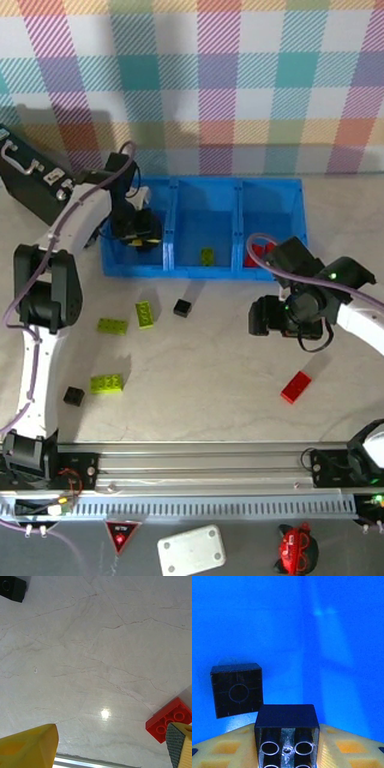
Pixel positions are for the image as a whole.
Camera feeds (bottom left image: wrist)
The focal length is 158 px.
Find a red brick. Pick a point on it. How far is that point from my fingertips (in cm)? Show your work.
Where the fingertips would meet: at (112, 731), depth ≈ 9.3 cm
Red brick: at (168, 717), depth ≈ 21.7 cm
Forward = object depth - fingertip depth = 21.7 - 9.3 = 12.4 cm
Right of the fingertips ≈ 8.0 cm
Down from the fingertips ≈ 2.8 cm
Distance = sqrt(forward^2 + right^2 + down^2) = sqrt(12.4^2 + 8.0^2 + 2.8^2) = 15.0 cm
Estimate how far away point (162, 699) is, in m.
0.235
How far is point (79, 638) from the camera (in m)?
0.239
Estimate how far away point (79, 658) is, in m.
0.247
